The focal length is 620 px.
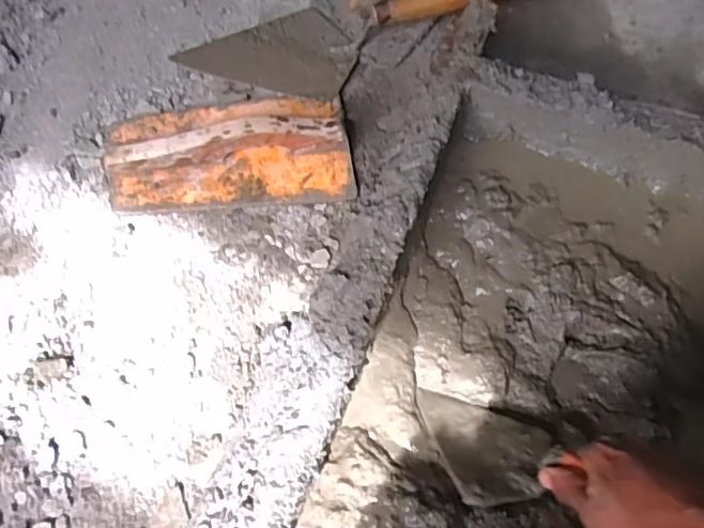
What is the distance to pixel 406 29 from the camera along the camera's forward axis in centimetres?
78.9

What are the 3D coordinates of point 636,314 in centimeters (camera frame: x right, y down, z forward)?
(28.1, 5.0, 61.0)

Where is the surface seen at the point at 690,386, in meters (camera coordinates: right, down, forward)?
(0.317, 0.115, 0.578)

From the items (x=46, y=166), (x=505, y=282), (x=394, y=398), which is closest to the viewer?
(x=394, y=398)

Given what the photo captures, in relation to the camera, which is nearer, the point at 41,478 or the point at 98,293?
the point at 41,478

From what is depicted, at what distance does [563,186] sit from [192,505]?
0.502 meters

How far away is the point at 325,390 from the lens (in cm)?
50.3

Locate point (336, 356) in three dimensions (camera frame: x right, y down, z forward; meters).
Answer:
(-0.013, 0.077, 0.514)

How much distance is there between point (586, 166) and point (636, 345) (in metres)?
0.208

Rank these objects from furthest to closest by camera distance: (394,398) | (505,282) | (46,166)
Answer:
(46,166) > (505,282) > (394,398)

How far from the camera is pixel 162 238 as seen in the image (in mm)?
691

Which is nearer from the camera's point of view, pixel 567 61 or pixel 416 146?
pixel 416 146

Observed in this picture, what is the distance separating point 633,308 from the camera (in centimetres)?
61.4

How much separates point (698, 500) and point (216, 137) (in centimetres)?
53.7

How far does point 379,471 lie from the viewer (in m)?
0.529

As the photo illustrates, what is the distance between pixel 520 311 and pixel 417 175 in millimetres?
178

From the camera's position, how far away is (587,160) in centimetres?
67.8

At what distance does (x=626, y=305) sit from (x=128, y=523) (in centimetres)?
52.4

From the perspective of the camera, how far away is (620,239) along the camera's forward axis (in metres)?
0.651

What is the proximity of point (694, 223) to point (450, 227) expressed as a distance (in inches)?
10.40

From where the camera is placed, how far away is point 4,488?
23.10 inches

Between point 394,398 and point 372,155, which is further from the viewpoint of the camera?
point 372,155

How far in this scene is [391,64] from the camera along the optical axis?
0.780m
